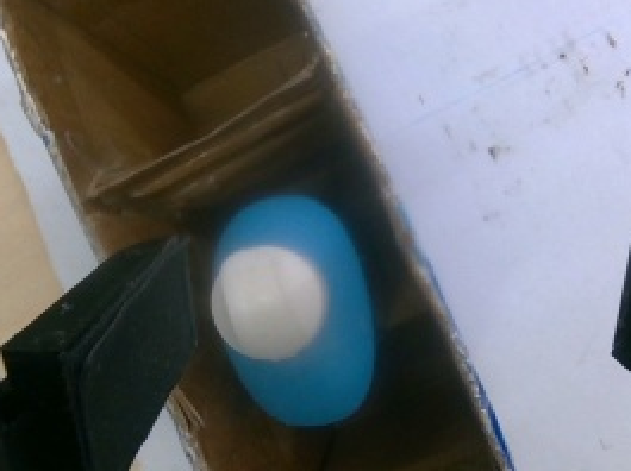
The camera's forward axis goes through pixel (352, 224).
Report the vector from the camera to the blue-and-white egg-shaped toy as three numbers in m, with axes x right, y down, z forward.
(-0.017, 0.020, 0.143)
